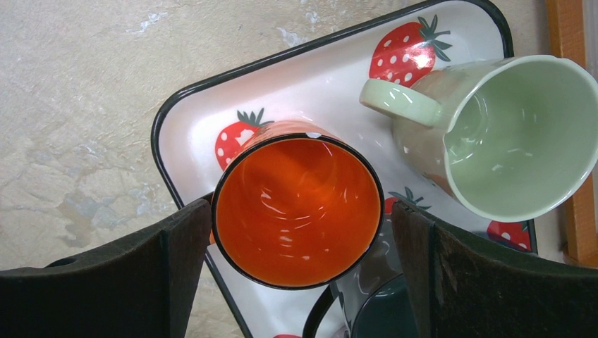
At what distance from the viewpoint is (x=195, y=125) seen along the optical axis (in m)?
0.220

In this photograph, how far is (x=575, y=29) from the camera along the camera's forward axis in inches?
8.22

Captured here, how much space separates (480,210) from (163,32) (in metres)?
0.227

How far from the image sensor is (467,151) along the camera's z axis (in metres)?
0.239

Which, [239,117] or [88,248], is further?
[88,248]

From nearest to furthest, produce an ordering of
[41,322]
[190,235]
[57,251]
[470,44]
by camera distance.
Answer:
1. [41,322]
2. [190,235]
3. [470,44]
4. [57,251]

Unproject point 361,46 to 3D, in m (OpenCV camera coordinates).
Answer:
(0.040, -0.089, 0.213)

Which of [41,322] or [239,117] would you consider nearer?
[41,322]

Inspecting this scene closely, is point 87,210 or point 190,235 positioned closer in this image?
point 190,235

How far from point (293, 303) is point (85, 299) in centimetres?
23.1

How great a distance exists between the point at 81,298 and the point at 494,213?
0.185 metres

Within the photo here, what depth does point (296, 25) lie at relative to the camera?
0.700 feet

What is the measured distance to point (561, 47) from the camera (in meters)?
0.211

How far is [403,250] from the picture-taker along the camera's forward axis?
132mm

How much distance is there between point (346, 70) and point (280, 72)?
4.8cm

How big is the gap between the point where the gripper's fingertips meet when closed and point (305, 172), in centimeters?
7.2

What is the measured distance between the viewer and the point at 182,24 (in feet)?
0.677

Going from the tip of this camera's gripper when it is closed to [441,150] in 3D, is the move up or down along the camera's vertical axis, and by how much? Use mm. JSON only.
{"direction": "up", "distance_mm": 27}

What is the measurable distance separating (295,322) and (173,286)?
0.664 ft

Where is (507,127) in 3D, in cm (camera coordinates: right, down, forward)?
(14.2, -3.3, 21.2)

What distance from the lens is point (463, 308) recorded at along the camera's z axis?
83 millimetres

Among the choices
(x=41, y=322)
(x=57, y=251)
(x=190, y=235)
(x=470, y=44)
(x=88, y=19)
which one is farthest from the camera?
(x=57, y=251)

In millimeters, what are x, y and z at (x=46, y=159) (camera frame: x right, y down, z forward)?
(-189, -11, 222)

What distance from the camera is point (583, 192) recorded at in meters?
0.245

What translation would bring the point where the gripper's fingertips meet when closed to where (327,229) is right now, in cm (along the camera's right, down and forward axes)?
(1.6, 2.0, 4.7)

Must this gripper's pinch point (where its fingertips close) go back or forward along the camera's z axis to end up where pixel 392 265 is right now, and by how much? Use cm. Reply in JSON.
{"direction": "forward", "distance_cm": 3.6}

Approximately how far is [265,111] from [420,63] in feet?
0.394
